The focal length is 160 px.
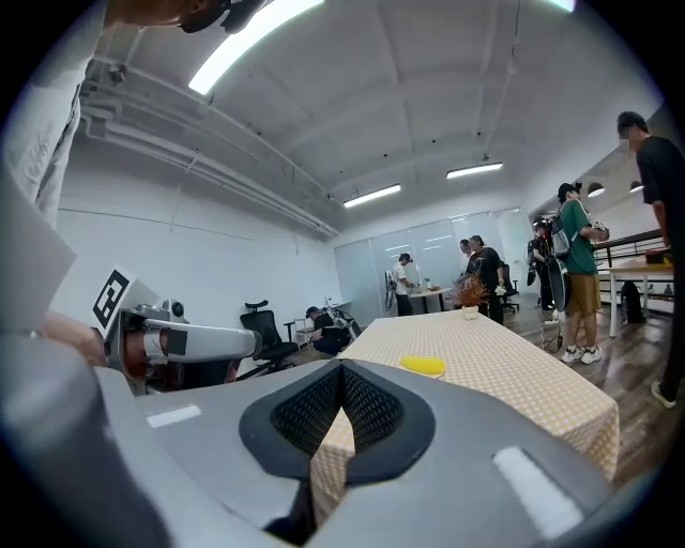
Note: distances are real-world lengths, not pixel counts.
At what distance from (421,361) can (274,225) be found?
331.8 centimetres

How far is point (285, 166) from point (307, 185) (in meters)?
0.790

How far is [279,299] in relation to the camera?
2773 millimetres

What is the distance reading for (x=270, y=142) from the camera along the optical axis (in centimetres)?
218.4

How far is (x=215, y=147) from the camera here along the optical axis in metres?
1.814

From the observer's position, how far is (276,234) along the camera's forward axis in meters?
3.065

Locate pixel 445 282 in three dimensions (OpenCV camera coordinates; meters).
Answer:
(2.384, 0.141, 3.353)

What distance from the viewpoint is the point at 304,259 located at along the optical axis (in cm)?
363.5

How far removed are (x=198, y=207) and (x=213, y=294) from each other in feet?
4.173

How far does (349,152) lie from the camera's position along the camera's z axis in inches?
108.87

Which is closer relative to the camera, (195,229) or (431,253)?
(195,229)

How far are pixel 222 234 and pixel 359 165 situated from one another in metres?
3.058

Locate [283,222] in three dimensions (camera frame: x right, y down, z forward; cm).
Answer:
(-128.2, -117.0, 329.9)

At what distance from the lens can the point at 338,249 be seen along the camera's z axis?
464.3 cm

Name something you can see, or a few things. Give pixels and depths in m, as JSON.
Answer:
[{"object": "corn cob", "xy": [425, 366], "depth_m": 0.461}, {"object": "small vase", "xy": [469, 311], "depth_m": 0.801}]

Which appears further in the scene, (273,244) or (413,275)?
(413,275)

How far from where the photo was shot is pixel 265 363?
210.4 centimetres

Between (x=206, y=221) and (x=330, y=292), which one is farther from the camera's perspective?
(x=330, y=292)
